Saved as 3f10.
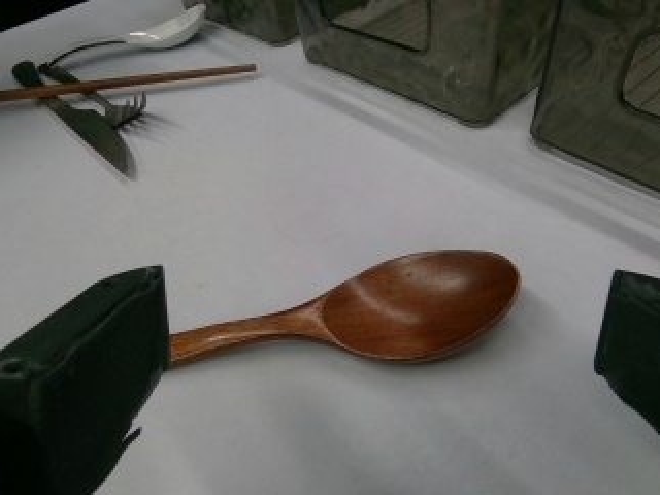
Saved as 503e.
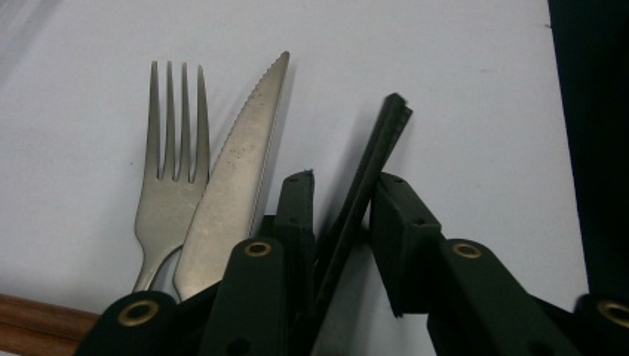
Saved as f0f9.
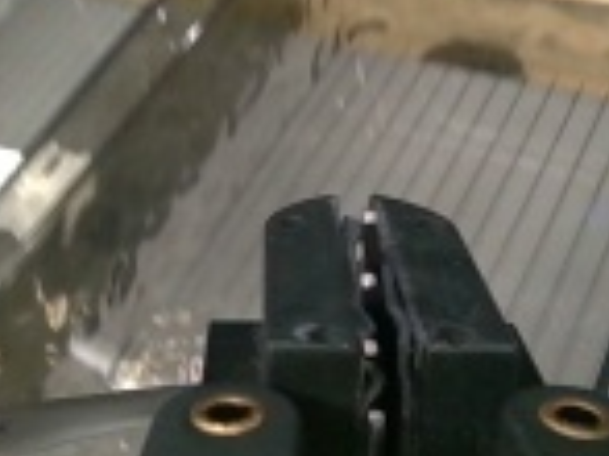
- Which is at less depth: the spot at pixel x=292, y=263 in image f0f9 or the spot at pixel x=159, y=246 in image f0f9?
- The spot at pixel x=292, y=263 in image f0f9
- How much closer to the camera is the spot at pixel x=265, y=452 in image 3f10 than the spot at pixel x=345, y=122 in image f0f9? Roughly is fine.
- 0.21 metres
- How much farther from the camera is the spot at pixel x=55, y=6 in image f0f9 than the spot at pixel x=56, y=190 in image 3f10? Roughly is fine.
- 0.18 metres
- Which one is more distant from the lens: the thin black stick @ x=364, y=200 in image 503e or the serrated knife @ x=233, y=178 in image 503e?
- The serrated knife
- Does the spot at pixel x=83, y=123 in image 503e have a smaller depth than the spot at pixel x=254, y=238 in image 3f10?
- Yes
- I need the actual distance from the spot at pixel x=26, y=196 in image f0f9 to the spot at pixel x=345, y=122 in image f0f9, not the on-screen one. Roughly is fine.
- 0.13 metres
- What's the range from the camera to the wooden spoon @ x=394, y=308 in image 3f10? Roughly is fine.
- 0.15 metres
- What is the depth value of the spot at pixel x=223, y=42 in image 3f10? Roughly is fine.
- 0.35 metres
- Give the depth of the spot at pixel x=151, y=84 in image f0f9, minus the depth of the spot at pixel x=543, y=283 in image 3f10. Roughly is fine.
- 0.11 metres
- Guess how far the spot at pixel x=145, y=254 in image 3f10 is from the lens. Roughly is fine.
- 0.21 metres
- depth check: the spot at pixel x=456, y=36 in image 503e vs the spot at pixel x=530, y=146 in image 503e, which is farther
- The spot at pixel x=456, y=36 in image 503e
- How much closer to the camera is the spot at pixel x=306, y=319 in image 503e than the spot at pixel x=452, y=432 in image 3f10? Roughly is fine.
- 0.05 metres
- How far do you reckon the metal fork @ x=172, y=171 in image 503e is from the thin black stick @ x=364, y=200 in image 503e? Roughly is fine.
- 0.07 metres
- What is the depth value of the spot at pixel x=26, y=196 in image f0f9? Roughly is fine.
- 0.26 metres
